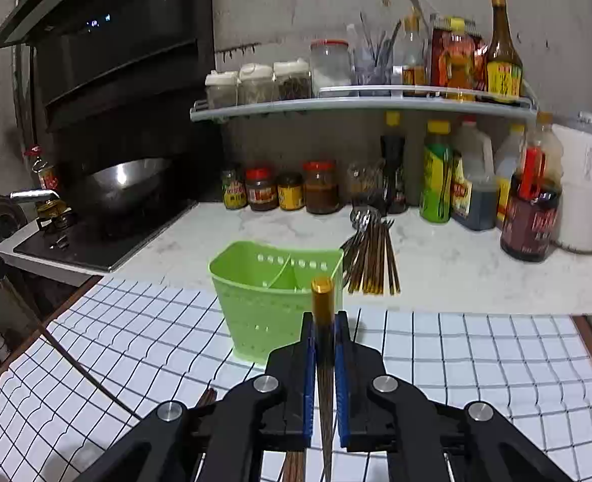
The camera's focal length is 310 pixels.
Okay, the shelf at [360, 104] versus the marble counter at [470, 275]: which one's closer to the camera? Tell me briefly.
The marble counter, I think.
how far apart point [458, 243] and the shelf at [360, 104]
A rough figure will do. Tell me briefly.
Close to 14 inches.
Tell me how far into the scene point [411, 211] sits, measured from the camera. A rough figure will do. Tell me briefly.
About 30 inches from the camera.
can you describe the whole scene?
it's a kitchen with a white tiled surface in front and a pale counter behind it, where jars, bottles and a bunch of utensils sit below a loaded wall shelf. a wok rests on a dark stove on the left, and a light green divided container stands near the middle. a black gripper in the foreground is holding a thin brown stick with a gold-coloured end.
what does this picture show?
a robot gripper holding a chopstick-like stick in a kitchen, with a green container and lots of jars and bottles behind it.
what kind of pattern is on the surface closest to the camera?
white with a dark grid of lines
